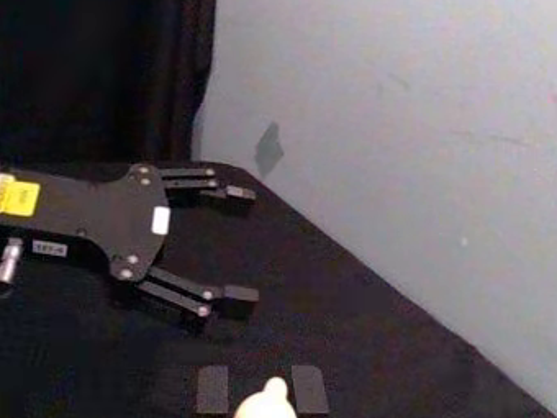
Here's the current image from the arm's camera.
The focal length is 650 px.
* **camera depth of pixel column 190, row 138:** 101 centimetres
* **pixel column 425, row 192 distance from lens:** 58 centimetres
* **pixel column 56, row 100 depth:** 91 centimetres
